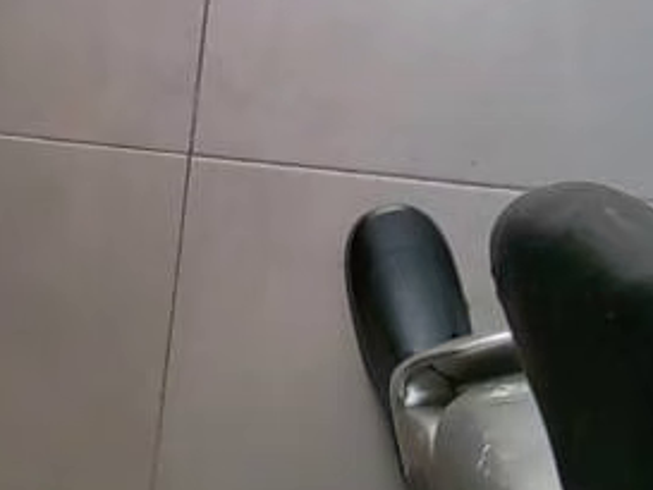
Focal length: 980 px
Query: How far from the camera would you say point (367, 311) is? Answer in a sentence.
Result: I'd say 633 mm.
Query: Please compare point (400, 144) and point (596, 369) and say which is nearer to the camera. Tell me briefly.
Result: Closer: point (596, 369)
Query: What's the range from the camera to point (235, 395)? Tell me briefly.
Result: 654 mm.
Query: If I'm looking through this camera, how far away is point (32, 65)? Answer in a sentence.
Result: It's roughly 641 mm from the lens.
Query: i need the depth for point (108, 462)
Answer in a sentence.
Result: I'd say 654 mm.
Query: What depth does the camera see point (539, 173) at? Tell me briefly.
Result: Maybe 654 mm.
